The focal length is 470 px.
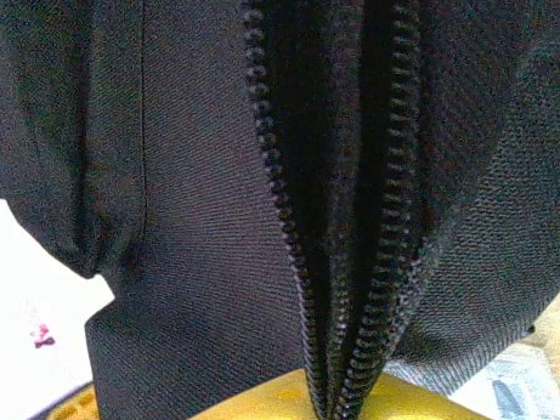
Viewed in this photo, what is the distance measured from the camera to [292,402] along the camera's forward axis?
0.076m

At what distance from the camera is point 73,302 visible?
575mm

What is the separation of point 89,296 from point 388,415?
50.4 cm

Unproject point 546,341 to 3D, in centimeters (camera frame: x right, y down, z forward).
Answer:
(9.2, 4.6, 15.5)

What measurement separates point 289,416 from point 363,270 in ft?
0.082

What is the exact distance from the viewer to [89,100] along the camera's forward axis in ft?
0.862

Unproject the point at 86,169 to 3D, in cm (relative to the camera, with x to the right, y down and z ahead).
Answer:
(-10.8, -2.3, 27.7)

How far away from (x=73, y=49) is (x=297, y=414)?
0.788 feet

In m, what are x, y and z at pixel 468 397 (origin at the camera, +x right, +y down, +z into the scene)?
(0.073, 0.073, 0.177)

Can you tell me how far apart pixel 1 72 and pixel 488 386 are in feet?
0.876

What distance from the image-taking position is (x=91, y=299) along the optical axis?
1.707ft

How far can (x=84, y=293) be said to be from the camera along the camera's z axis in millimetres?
531

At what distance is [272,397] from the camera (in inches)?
3.08

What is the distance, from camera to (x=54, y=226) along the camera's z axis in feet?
0.939

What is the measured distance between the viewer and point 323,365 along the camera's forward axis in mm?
76

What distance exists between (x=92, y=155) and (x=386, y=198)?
0.234m

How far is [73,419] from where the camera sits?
0.252 metres

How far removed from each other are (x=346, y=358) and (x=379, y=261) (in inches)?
0.66
